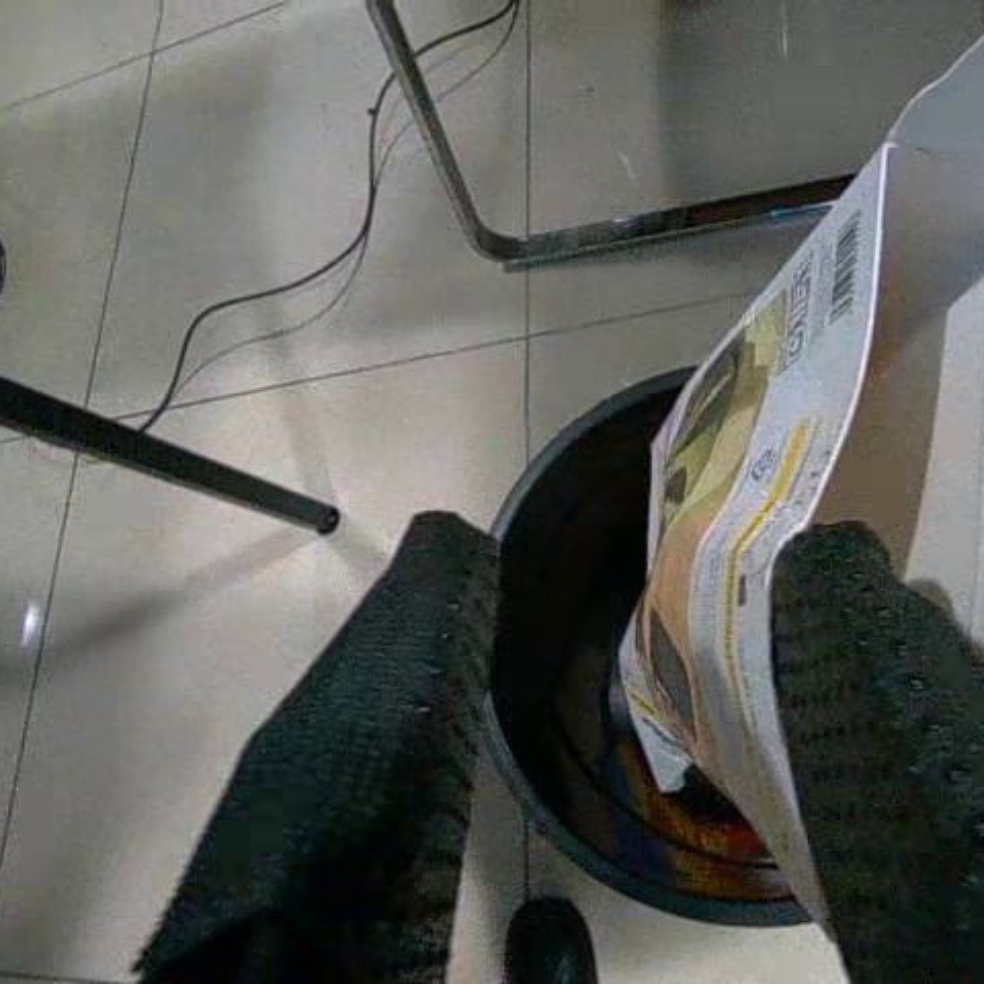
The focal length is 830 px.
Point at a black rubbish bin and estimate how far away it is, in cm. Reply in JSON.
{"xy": [560, 538], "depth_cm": 44.5}
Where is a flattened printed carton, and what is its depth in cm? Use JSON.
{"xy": [763, 484], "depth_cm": 13.7}
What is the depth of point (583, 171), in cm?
77.2
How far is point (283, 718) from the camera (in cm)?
6.5
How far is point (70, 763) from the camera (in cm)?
75.8
